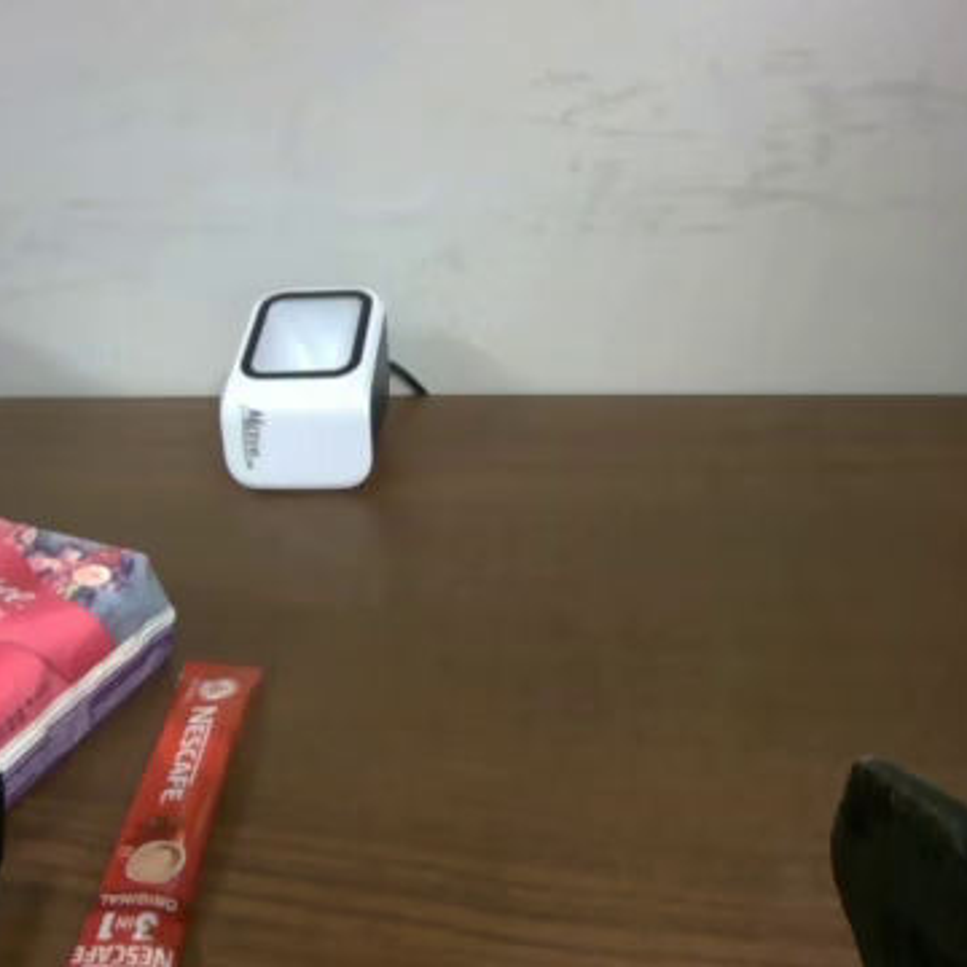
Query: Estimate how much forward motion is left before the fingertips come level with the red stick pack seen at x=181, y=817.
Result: 6.1 in
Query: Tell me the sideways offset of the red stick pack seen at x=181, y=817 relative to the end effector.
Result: 3.2 in to the left
